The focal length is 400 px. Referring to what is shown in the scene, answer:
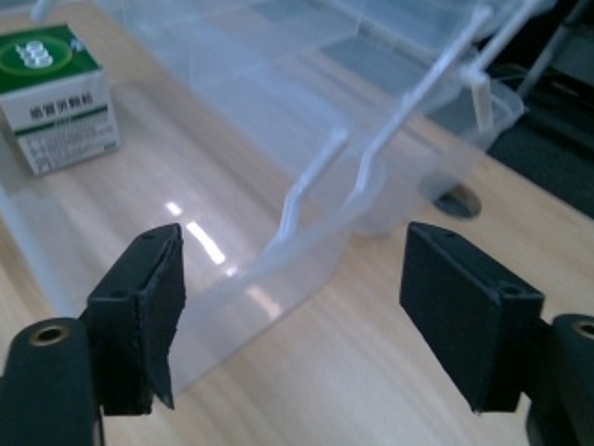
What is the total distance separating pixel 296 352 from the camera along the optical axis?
263 millimetres

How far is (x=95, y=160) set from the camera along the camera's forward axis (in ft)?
1.109

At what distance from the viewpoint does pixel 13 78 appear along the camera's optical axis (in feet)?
0.887

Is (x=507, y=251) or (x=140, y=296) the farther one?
(x=507, y=251)

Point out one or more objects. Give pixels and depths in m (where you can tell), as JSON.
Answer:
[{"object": "carton", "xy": [47, 88], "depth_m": 0.271}, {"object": "bin wall", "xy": [6, 214]}]

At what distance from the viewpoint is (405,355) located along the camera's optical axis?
27.5 centimetres

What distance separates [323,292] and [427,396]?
0.092 metres

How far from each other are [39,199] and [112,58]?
0.219 m

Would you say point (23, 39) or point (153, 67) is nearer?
point (23, 39)

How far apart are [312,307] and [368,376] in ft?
0.186

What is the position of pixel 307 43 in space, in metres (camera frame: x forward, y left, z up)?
(0.479, -0.011, 0.212)

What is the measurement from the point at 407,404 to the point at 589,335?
8.31 inches

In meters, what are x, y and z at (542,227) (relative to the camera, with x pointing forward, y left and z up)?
(0.376, -0.216, -0.004)

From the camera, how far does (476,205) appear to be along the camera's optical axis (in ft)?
1.251

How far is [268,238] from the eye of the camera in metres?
0.317

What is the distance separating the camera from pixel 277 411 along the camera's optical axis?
23.7 cm

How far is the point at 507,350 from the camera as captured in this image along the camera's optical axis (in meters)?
0.072

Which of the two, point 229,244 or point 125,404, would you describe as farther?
point 229,244
